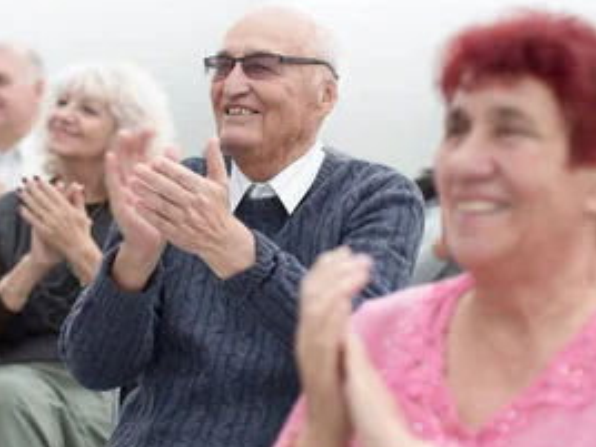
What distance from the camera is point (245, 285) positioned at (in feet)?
6.01

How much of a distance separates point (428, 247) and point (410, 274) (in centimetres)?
158

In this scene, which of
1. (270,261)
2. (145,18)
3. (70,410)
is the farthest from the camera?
(145,18)

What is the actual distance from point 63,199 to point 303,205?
0.71 m

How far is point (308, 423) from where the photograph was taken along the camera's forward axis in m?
1.18

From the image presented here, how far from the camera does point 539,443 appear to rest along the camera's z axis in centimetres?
117

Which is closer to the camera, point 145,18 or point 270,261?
point 270,261

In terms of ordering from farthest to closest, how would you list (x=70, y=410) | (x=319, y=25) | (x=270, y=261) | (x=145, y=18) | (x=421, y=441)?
(x=145, y=18) > (x=70, y=410) > (x=319, y=25) > (x=270, y=261) > (x=421, y=441)

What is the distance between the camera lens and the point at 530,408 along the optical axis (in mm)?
1182

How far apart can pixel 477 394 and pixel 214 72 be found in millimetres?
1061

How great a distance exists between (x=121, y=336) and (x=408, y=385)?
2.57ft

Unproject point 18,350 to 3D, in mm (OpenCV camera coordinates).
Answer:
(-543, 246, 2892)

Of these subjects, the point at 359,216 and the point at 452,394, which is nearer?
the point at 452,394

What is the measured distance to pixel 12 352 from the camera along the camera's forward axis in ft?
9.50

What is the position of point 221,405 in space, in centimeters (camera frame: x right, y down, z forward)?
(-10, 24, 196)

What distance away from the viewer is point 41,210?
2643 millimetres

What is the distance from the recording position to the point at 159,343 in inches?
80.1

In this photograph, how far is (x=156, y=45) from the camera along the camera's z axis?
6.01 meters

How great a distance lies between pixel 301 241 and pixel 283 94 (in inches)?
8.7

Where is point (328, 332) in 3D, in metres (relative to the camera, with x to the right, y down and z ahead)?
(0.02, 0.08, 1.13)

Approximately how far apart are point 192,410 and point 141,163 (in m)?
0.33

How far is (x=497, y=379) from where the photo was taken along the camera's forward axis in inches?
48.3

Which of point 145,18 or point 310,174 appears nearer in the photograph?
point 310,174
